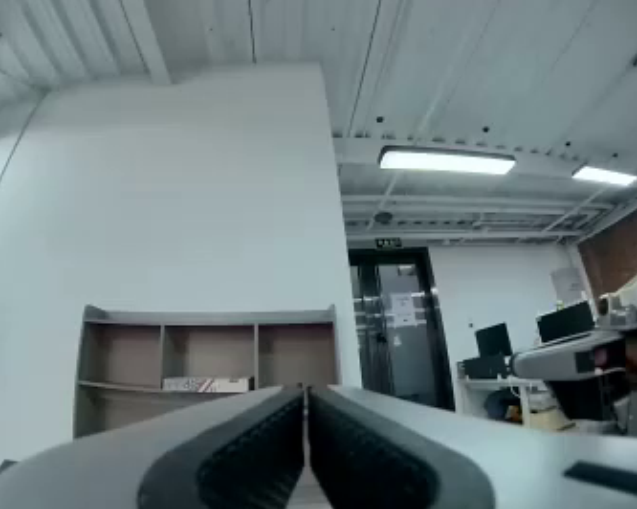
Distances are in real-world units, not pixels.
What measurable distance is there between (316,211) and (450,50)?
1.50 m

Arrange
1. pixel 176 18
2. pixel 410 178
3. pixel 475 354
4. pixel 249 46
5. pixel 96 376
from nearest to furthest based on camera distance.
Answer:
pixel 96 376, pixel 176 18, pixel 249 46, pixel 410 178, pixel 475 354

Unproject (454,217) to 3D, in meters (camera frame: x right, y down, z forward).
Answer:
(1.803, -0.480, 3.631)

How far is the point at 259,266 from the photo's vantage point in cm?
112.0

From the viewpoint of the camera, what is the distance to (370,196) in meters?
2.93

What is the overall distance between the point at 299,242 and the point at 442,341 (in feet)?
9.48

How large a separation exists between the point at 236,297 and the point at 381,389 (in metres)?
2.60

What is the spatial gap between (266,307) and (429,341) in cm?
284.8

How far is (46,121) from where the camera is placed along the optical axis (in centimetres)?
132.4

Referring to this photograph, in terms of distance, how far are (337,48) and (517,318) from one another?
4079 mm

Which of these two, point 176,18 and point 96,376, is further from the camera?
point 176,18

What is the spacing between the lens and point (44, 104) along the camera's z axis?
4.525ft

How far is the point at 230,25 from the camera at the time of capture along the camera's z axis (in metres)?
1.34

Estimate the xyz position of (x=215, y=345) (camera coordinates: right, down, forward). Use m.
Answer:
(-0.367, 0.330, 0.979)

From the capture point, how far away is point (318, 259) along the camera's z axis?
1153 millimetres

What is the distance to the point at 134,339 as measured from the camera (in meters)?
0.95

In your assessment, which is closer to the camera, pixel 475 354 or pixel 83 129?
pixel 83 129

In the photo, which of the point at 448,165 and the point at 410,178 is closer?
the point at 448,165

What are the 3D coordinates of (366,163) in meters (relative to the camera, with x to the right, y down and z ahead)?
(0.393, -0.735, 2.258)

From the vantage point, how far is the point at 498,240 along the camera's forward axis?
411.7cm

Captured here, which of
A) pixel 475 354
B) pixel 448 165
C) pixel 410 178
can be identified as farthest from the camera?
pixel 475 354

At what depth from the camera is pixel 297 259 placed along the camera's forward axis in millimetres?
1146

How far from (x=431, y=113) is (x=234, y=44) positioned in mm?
1411
